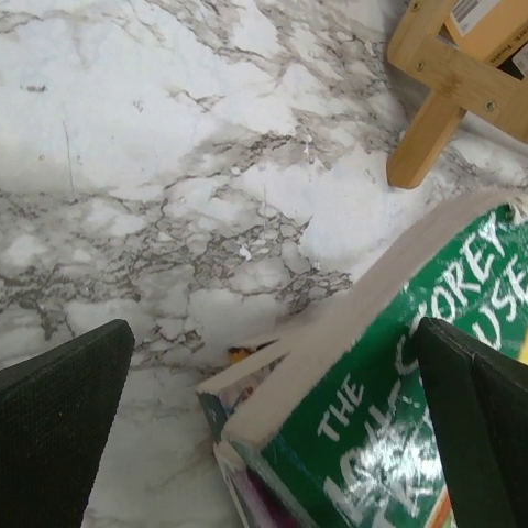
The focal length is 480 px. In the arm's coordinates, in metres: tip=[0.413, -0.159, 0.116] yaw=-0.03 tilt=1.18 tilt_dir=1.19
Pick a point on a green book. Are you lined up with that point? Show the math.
Green book: pixel (328, 431)
Where the gripper would land if lowered vertically: (139, 337)
Offset right in the image ≈ 0.001 m
Offset up in the image ≈ -0.028 m
Image right, in the arm's axes = (cos(yaw), sin(yaw)) = (cos(-0.03), sin(-0.03)) = (1.000, -0.030)
Image up, in the arm's axes = (-sin(yaw), cos(yaw)) = (0.030, 1.000)
Move = offset right × image right + offset up × image up = 0.001 × (1.000, -0.030) + (-0.028) × (0.030, 1.000) = (0.000, -0.028) m
New position = tip + move = (0.413, -0.159) + (0.000, -0.028) = (0.413, -0.187) m
Distance to move = √(0.000² + (-0.028)²) = 0.028 m
Lined up (within 0.02 m)? 0.028 ≥ 0.02, so no
